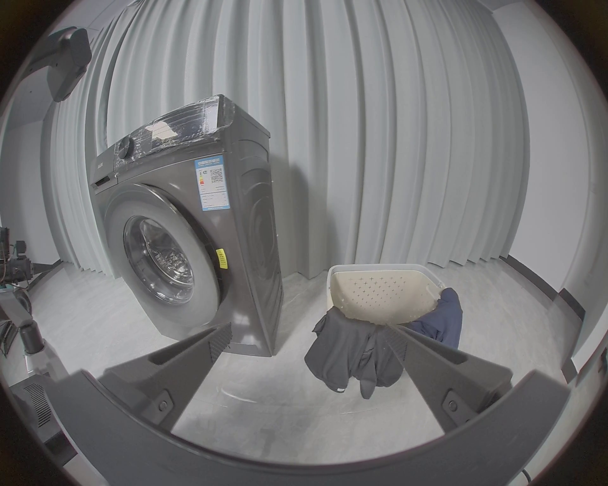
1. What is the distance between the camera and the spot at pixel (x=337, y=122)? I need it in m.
The camera is 0.721 meters from the spot at pixel (x=337, y=122).
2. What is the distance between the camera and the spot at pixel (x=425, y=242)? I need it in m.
The camera is 0.957 meters from the spot at pixel (x=425, y=242).
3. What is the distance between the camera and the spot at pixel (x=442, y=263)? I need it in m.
The camera is 1.040 meters from the spot at pixel (x=442, y=263).
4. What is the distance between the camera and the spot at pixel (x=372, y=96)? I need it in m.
The camera is 0.643 meters from the spot at pixel (x=372, y=96).
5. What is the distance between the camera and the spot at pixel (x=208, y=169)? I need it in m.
The camera is 0.288 meters from the spot at pixel (x=208, y=169).
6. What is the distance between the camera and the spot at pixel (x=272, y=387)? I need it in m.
The camera is 0.470 meters from the spot at pixel (x=272, y=387).
